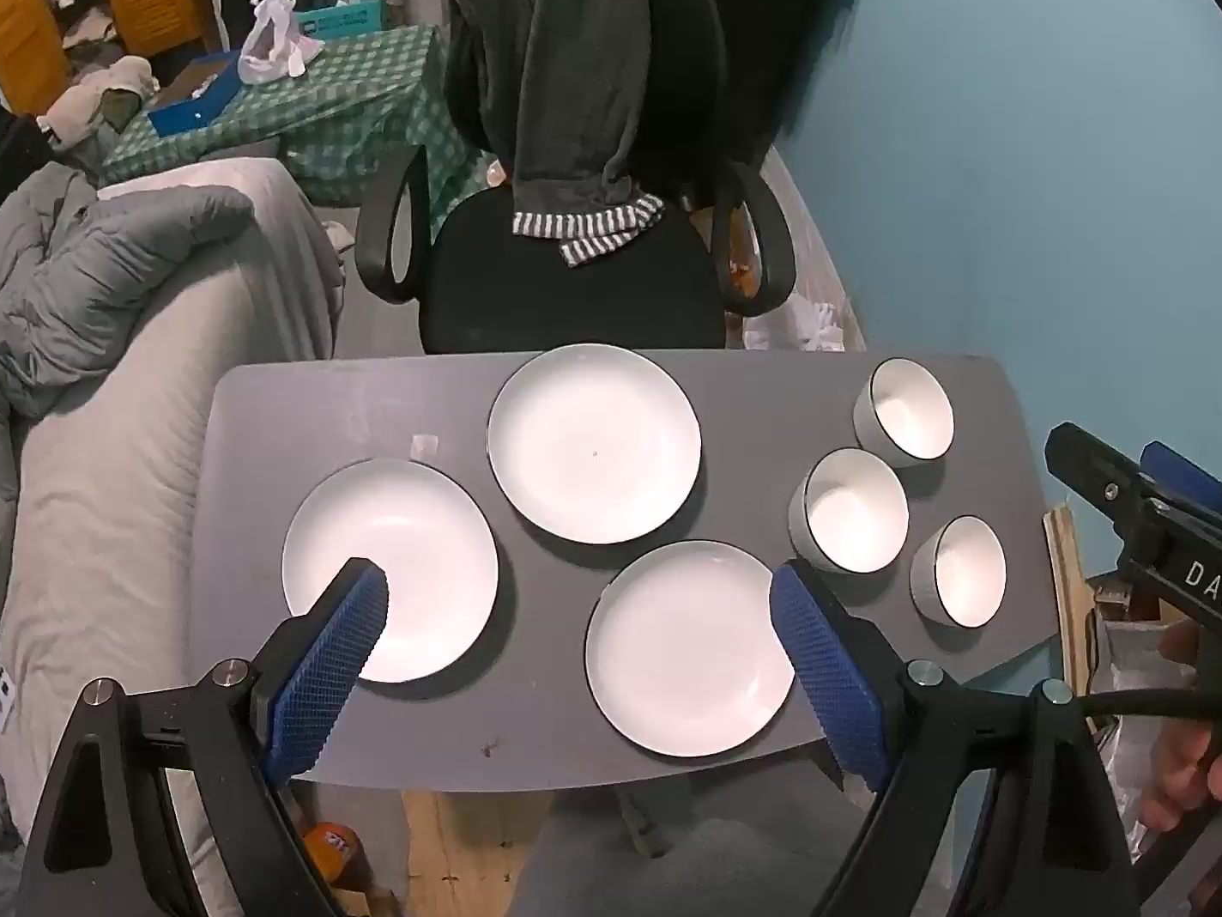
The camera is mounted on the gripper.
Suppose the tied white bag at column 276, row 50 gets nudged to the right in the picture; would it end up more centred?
yes
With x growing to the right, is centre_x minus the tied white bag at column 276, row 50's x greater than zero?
yes
